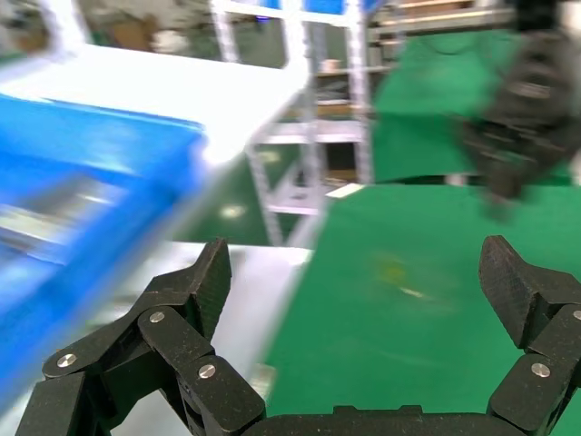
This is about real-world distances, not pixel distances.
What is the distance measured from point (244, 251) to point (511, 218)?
1.808 feet

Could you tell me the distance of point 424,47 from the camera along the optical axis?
5.187ft

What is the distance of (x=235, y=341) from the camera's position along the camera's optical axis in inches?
27.55

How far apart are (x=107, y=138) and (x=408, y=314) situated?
42.8cm

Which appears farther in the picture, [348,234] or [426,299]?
[348,234]

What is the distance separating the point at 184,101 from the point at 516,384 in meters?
0.571

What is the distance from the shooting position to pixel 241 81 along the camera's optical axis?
2.011 ft

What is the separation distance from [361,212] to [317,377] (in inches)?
14.04

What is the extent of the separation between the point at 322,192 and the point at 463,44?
45.73 inches

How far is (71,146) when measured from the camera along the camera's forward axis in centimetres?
44.9

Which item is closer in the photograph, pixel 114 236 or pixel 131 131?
pixel 114 236

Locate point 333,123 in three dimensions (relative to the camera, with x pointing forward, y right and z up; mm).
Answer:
(1363, 152, 325)

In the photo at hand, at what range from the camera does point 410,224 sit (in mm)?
698

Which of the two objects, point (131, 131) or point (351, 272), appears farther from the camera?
point (351, 272)

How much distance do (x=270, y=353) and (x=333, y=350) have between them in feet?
0.280

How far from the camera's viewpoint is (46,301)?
263 millimetres

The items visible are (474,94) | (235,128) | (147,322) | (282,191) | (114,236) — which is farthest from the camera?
(282,191)

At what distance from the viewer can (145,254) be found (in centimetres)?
33.1

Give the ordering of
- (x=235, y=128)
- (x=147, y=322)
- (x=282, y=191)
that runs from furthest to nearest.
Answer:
(x=282, y=191) → (x=235, y=128) → (x=147, y=322)

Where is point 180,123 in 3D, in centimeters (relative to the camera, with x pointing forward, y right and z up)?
(37.7, -10.1, 8.8)

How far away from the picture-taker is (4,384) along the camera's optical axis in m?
0.245

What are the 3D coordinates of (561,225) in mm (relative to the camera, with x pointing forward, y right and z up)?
(624, 457, -13)

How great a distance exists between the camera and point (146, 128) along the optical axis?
393 millimetres
